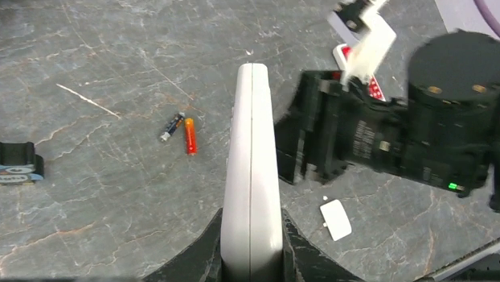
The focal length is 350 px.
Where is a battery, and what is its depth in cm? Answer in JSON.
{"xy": [178, 118], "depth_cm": 39.9}
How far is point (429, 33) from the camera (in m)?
0.708
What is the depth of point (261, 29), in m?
0.502
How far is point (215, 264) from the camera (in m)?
0.090
